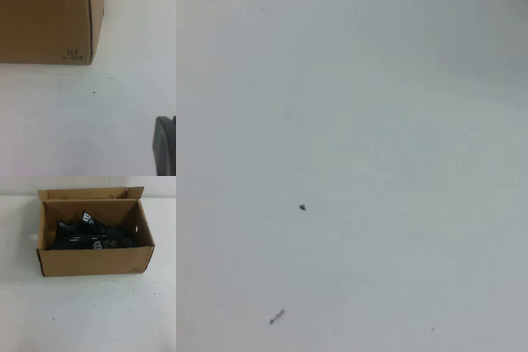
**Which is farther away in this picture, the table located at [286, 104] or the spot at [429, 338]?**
The table located at [286, 104]

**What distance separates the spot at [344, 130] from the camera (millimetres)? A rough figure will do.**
316 mm

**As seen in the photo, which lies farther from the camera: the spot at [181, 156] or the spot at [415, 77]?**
The spot at [415, 77]

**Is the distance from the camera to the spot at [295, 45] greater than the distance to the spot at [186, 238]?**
Yes

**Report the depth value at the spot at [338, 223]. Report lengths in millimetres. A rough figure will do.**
277 mm

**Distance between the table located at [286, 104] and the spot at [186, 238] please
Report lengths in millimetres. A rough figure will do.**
86 mm

